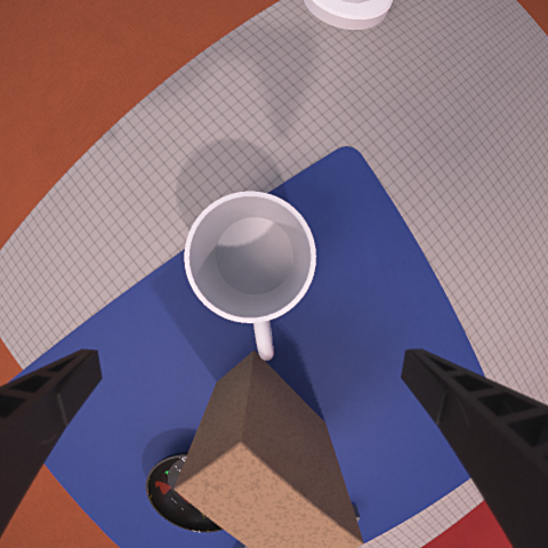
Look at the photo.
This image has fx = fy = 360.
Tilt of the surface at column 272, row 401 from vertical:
0 deg
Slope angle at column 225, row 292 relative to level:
84 deg
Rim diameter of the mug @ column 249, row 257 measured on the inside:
8 centimetres
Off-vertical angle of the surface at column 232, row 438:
0 deg
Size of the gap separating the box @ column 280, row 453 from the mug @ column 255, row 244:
1 centimetre
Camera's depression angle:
86 deg
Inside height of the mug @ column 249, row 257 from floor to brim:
8 centimetres
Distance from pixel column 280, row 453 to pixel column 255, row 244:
17 centimetres
